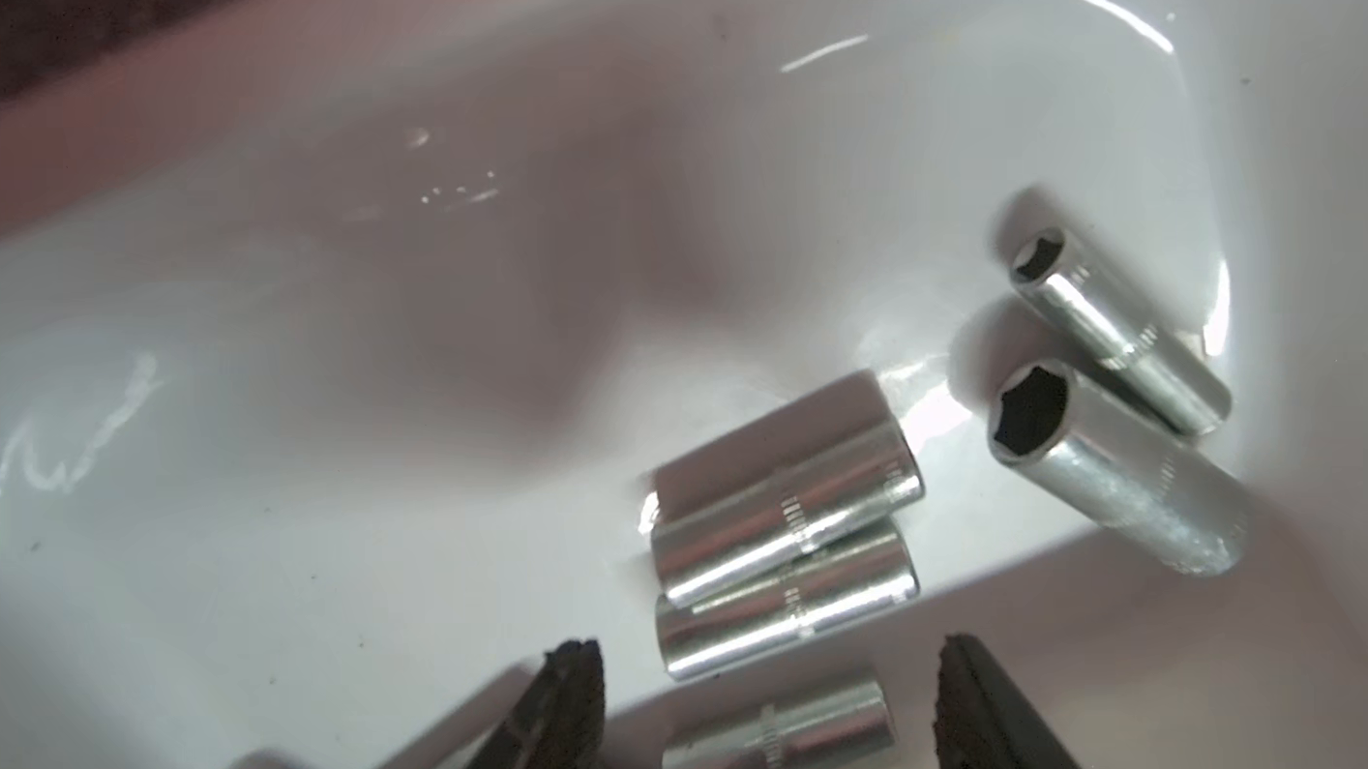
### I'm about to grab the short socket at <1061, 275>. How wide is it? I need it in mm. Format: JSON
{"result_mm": 12}

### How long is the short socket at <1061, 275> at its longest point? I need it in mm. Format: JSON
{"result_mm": 46}

